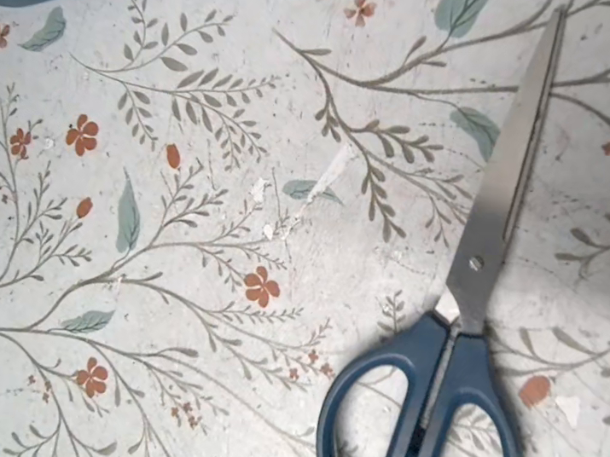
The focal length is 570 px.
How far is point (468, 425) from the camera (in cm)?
18.9
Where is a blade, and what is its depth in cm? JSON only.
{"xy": [488, 227], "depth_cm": 18.4}
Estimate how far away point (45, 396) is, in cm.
24.7
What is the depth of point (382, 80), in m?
0.20
